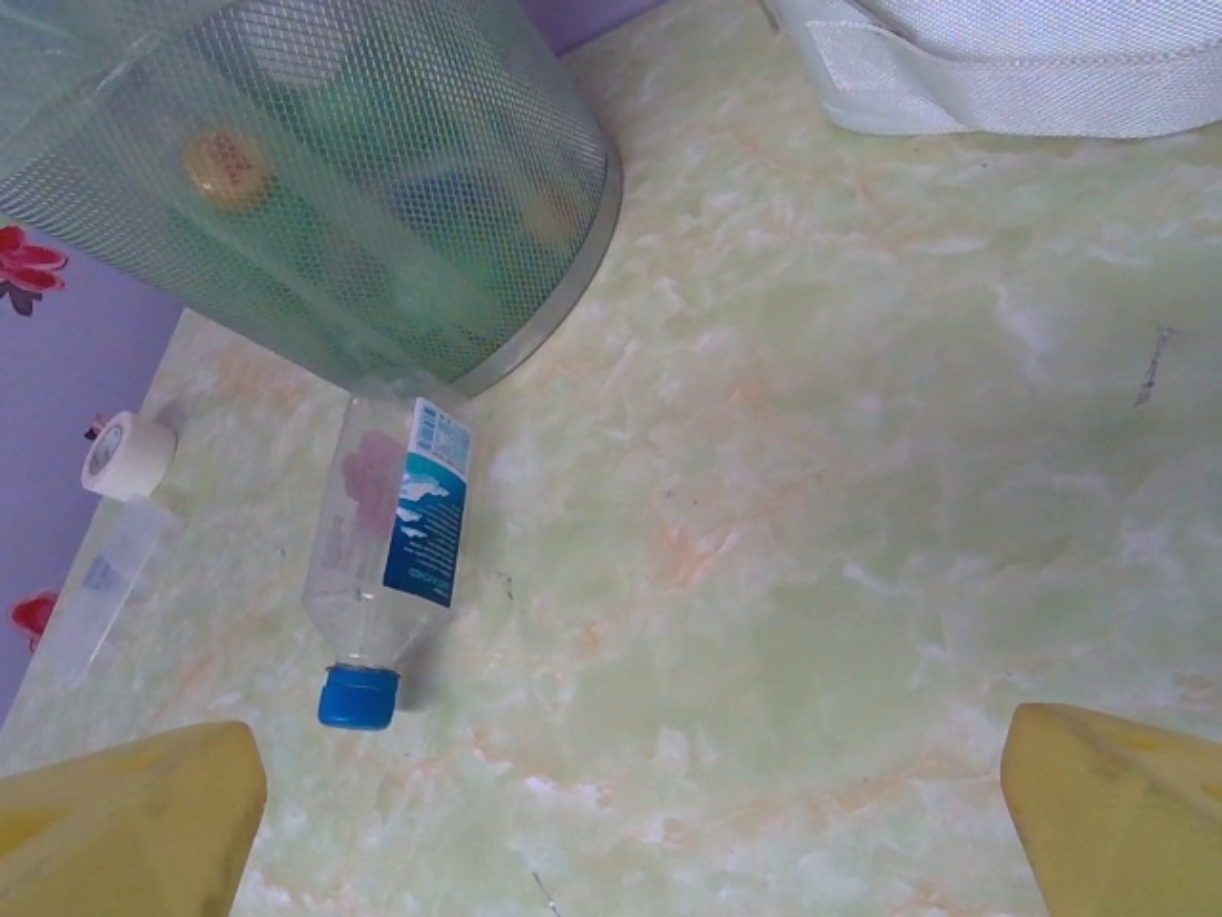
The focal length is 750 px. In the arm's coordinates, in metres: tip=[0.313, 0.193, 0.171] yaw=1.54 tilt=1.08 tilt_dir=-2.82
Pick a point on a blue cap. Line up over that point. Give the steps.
Blue cap: pixel (358, 696)
Going straight down, the gripper lands at: (941, 831)
Gap right in the picture: about -0.207 m
Gap up in the picture: about 0.060 m
Picture right, in the arm's axes = (cos(yaw), sin(yaw)) = (cos(1.54), sin(1.54)) = (0.031, 1.000)
Picture up, in the arm's axes = (-sin(yaw), cos(yaw)) = (-1.000, 0.031)
Move = gap right * picture right + gap up * picture up = -0.207 * (0.031, 1.000) + 0.060 * (-1.000, 0.031) = (-0.066, -0.205) m
New position = tip + move = (0.313, 0.193) + (-0.066, -0.205) = (0.247, -0.012) m
Length of the move = sqrt((-0.066)^2 + (-0.205)^2) = 0.215 m
Lined up before moving (within 0.02 m)? 0.215 >= 0.02, so no
